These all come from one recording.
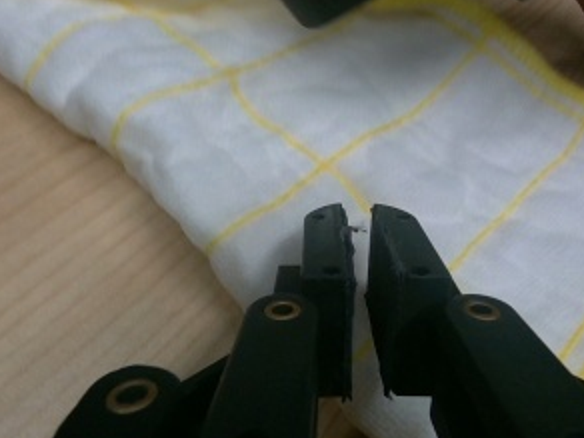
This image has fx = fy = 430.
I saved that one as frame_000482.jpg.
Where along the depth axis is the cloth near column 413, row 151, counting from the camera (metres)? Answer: 0.147
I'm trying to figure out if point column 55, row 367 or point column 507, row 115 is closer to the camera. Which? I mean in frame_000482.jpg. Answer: point column 55, row 367
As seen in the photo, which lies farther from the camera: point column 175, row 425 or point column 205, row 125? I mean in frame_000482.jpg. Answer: point column 205, row 125
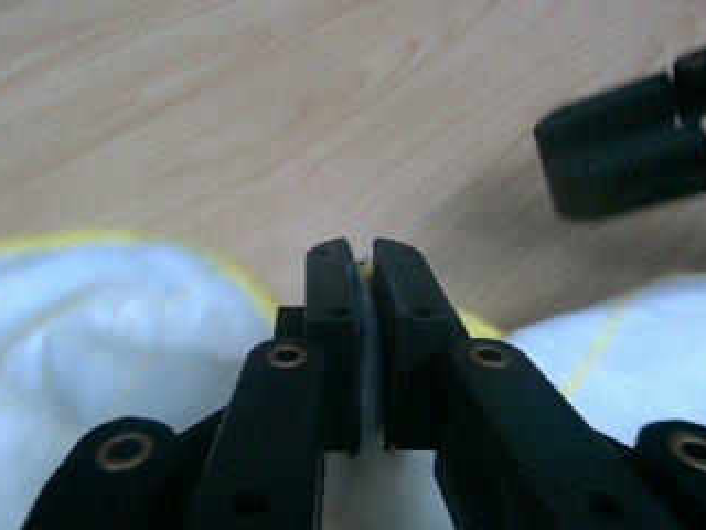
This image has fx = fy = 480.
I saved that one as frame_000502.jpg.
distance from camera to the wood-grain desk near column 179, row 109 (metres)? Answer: 0.249
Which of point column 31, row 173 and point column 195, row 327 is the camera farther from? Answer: point column 31, row 173
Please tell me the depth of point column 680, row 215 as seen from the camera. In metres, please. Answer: 0.245
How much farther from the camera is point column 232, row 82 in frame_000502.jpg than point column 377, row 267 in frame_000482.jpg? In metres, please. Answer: 0.176
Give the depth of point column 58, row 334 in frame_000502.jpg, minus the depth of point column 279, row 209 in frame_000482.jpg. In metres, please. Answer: 0.053
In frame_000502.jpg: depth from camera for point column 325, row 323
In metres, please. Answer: 0.077
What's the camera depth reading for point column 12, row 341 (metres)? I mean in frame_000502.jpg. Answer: 0.168
